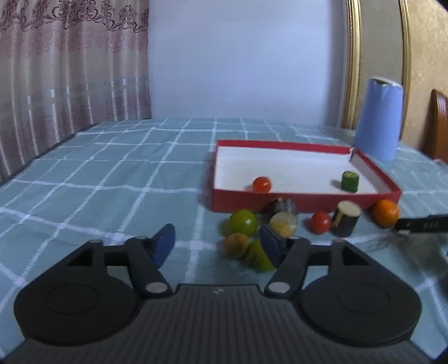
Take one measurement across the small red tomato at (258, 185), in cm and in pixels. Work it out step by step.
Actual span ≈ 2.9 cm
Endpoints: (251, 185), (271, 185)
Apparent span = 271 - 251 = 20 px
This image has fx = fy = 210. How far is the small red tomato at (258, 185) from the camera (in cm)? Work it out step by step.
Depth = focal length * actual span / apparent span = 210 * 2.9 / 20 = 30.4 cm
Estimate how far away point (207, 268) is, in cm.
18.3
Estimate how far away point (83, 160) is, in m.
0.396
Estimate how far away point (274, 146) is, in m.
0.411
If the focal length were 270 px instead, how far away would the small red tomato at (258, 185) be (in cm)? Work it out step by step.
Depth = focal length * actual span / apparent span = 270 * 2.9 / 20 = 39.1 cm
